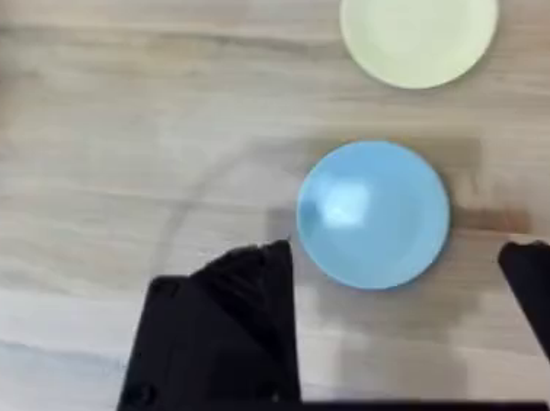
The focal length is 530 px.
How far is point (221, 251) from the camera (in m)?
0.434
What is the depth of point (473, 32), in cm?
39.8
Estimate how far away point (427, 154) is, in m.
0.411
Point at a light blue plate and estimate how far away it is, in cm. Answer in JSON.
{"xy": [373, 202], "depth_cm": 41.3}
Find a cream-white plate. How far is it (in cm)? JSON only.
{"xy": [418, 12], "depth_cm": 40.5}
